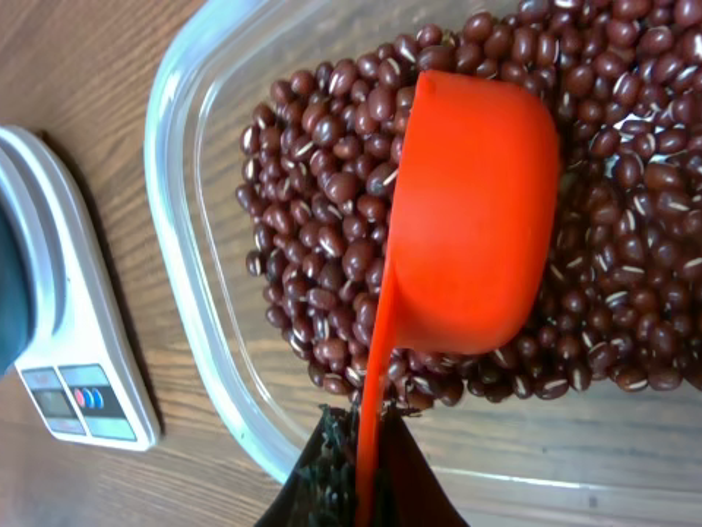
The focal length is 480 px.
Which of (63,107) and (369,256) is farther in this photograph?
(63,107)

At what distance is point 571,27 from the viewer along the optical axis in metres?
0.102

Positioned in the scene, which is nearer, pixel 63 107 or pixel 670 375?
pixel 670 375

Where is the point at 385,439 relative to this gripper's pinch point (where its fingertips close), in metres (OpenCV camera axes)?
(0.001, -0.005, -0.017)

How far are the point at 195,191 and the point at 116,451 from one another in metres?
0.234

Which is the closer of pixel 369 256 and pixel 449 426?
pixel 369 256

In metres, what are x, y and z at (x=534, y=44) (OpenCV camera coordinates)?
(0.041, -0.049, 0.104)

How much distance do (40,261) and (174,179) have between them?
0.666 ft

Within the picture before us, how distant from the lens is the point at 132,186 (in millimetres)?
267

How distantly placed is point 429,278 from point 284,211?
2.23 inches

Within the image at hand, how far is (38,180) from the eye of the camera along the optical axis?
11.00 inches

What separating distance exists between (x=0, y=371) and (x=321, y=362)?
25.4cm

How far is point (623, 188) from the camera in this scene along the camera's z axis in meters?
0.100

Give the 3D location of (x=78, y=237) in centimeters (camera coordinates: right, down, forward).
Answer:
(-15.8, -1.5, 28.2)

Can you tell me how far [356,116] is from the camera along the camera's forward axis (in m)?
0.120

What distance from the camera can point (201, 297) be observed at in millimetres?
127

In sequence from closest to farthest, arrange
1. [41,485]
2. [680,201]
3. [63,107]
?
[680,201], [63,107], [41,485]

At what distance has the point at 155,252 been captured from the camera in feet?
0.877

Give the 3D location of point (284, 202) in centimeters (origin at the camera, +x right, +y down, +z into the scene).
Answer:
(-1.9, -1.7, 13.5)

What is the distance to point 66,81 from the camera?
0.286 metres

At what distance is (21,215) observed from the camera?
10.64 inches

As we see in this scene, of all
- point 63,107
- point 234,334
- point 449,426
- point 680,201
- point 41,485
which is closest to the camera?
point 680,201

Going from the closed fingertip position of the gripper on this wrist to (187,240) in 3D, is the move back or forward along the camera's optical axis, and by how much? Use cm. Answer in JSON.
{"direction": "forward", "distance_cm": 3.0}

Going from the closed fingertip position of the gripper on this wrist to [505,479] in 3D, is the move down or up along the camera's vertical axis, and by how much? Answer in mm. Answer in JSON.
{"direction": "down", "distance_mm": 42}

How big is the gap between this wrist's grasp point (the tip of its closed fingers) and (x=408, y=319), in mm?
24

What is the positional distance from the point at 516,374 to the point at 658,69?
0.074m

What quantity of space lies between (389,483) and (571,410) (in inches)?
4.09
